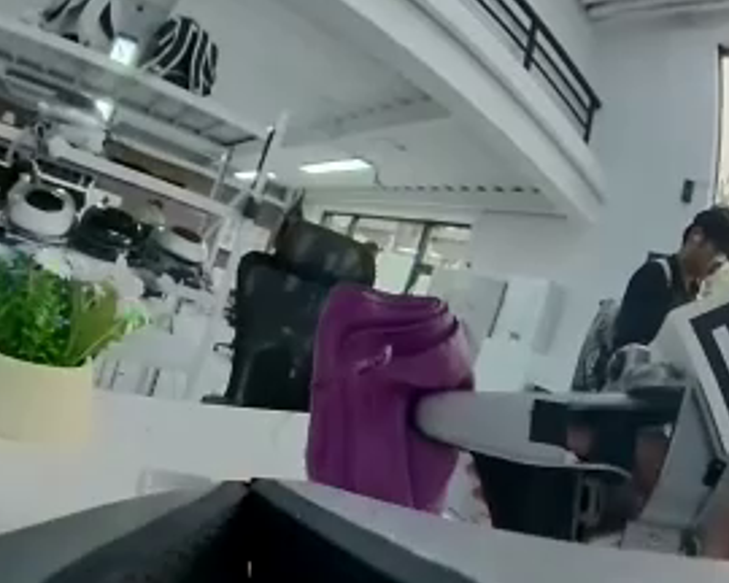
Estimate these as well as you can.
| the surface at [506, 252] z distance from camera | 436 cm. |
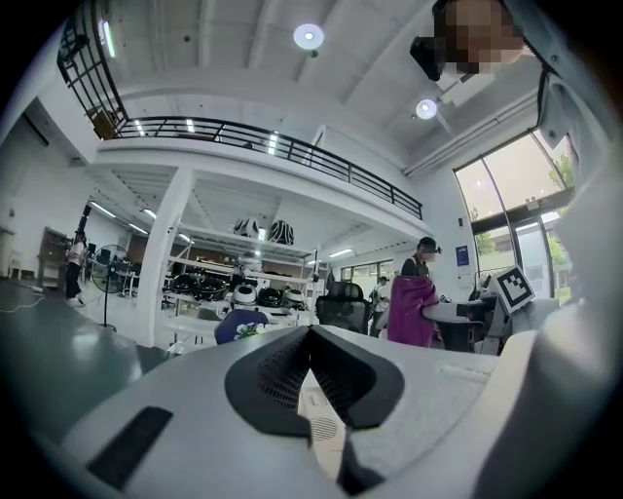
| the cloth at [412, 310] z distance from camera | 21 cm. |
